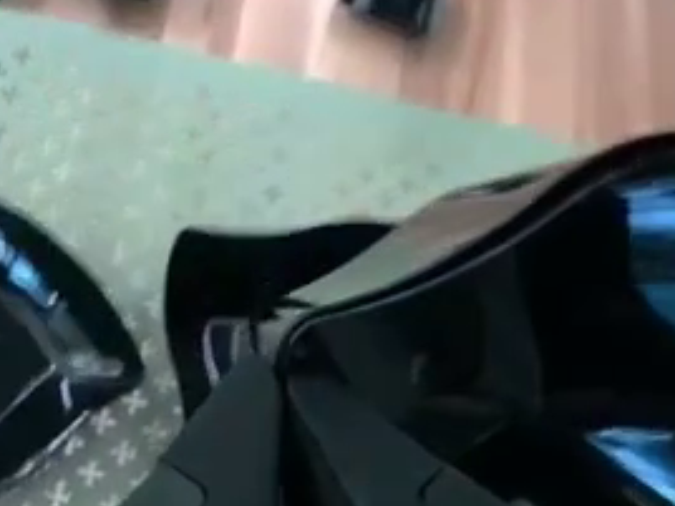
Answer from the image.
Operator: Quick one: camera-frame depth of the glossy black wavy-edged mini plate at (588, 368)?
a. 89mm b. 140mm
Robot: b.
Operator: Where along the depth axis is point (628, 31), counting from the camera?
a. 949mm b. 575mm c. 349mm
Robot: b.
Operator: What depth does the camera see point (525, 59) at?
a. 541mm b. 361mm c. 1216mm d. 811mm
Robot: a.
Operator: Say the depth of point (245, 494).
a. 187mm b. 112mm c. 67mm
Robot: c.
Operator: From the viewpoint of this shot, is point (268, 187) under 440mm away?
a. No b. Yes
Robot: b.
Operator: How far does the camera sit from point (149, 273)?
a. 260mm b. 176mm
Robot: a.
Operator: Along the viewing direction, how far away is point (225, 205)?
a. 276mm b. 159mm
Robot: a.
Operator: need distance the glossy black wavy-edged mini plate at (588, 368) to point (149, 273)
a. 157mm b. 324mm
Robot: a.
